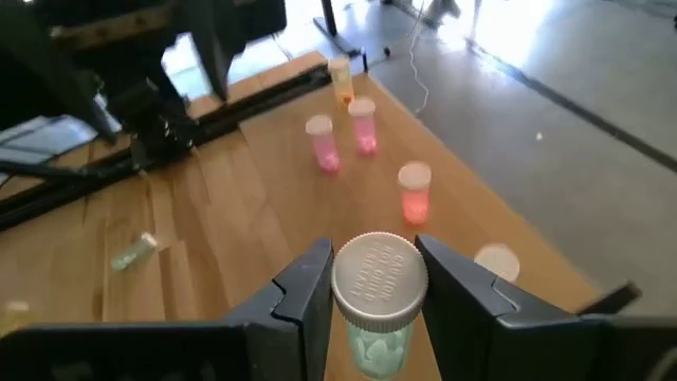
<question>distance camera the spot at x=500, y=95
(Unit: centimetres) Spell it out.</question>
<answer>One hundred eighty-six centimetres</answer>
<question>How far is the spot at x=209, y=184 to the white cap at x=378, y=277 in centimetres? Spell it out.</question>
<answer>Fifty-nine centimetres</answer>
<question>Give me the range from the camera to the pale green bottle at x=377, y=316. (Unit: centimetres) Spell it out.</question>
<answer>Eight centimetres</answer>
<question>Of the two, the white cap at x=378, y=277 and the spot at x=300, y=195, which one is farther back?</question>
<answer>The spot at x=300, y=195</answer>
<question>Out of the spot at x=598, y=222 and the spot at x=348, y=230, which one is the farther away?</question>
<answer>The spot at x=598, y=222</answer>
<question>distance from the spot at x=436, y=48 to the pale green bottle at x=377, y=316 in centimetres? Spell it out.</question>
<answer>Two hundred forty-seven centimetres</answer>
